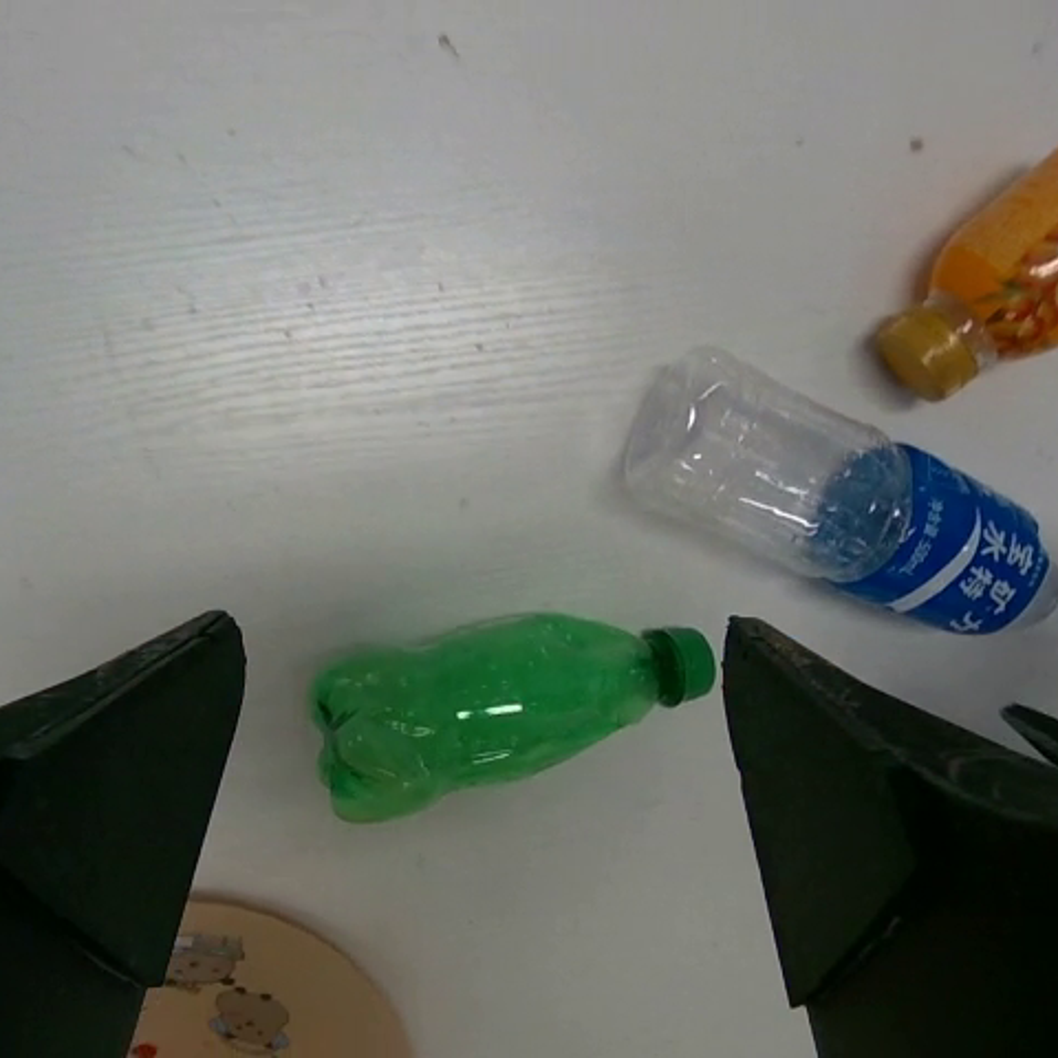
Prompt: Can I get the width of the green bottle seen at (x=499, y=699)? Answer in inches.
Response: 2.3

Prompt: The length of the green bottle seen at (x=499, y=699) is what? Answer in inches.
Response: 6.2

